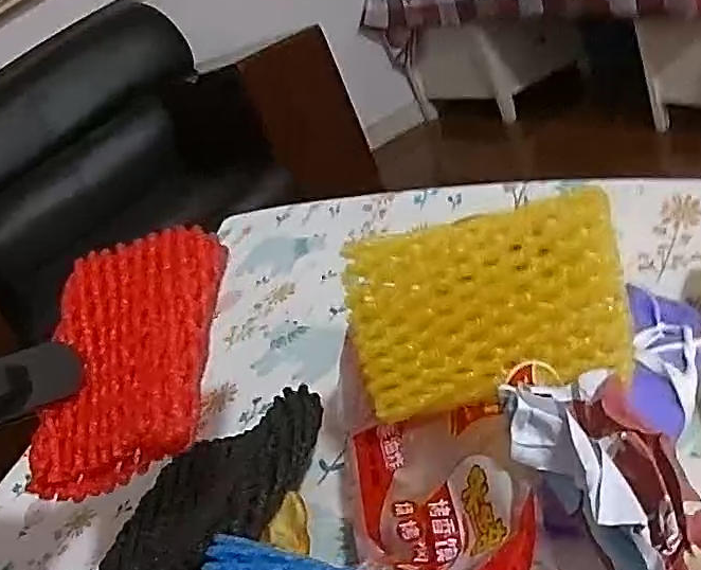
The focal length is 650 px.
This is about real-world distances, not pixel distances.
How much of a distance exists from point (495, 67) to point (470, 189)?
5.371 ft

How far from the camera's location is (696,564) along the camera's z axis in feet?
0.42

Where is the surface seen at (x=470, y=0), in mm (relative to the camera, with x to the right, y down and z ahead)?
(300, -817, 1703)

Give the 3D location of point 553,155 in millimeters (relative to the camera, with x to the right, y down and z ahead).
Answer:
(510, -354, 1630)

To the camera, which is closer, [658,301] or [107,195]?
[658,301]

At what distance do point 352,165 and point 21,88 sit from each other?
2.766 feet

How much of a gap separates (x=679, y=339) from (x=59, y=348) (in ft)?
0.66

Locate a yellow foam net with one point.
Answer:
(482, 303)

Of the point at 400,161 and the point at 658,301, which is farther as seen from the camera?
the point at 400,161

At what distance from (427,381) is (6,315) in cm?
97.8

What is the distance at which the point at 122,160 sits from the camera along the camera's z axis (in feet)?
4.64

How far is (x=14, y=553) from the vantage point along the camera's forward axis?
0.29 m

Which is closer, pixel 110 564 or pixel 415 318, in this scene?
pixel 415 318

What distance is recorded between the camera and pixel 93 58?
1443 millimetres

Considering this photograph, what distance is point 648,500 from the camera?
13.9cm

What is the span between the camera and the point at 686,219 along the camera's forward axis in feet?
0.90

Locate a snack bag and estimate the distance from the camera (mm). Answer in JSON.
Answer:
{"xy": [447, 510], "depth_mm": 176}

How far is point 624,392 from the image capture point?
6.28 inches

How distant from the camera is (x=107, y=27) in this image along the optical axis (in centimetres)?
148.2

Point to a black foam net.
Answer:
[209, 519]
